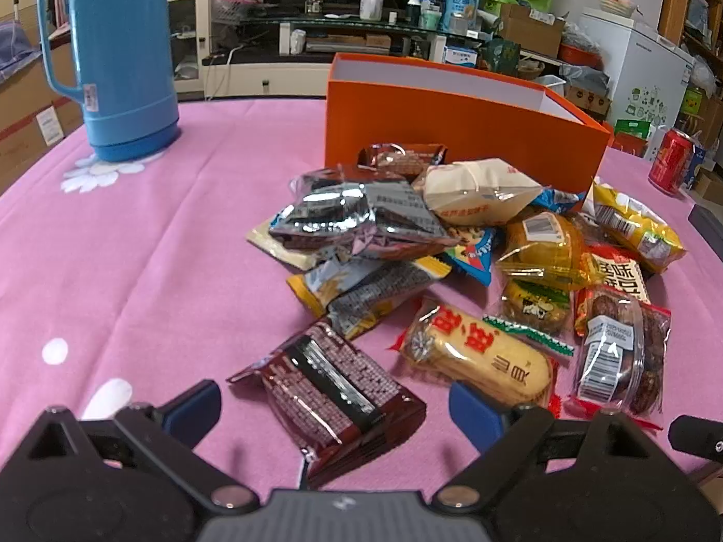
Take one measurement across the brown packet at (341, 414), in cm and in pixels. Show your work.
Actual span ≈ 7.4 cm
Edges: (288, 339), (373, 460)
Span in pixels = √((373 − 288)² + (460 − 339)²) = 148 px
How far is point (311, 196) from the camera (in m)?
0.208
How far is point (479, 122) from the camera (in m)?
0.322
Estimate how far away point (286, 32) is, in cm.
142.7
